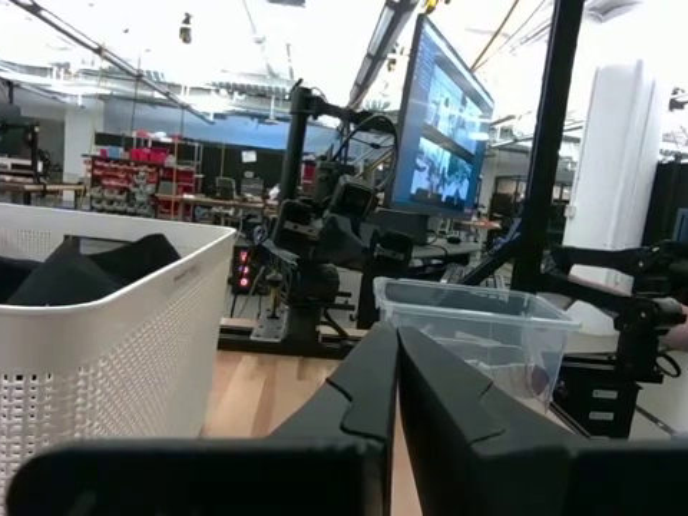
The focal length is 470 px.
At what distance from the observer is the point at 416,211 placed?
1112mm

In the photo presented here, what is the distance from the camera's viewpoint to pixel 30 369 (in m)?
0.136

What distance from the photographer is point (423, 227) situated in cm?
114.4

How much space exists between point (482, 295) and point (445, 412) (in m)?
0.609

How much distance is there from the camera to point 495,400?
0.069 meters

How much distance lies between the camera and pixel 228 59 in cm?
466.6

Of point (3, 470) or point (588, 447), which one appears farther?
point (3, 470)

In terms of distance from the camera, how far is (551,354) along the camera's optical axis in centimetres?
57.4

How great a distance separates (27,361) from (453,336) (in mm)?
503

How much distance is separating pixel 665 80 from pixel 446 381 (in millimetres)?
4044

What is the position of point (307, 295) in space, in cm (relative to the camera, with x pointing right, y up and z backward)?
(-5.7, -6.0, -73.4)

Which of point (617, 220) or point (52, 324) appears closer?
point (52, 324)

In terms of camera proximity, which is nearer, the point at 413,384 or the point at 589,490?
the point at 589,490

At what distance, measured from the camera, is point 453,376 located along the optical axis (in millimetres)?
78

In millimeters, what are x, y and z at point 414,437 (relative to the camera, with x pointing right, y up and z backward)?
(14, -35, -88)

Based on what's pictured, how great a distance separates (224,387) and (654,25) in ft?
12.914

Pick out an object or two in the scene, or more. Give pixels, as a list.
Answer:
- black cloth [36, 265]
- clear bin [479, 323]

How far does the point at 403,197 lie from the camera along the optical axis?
1.039 metres
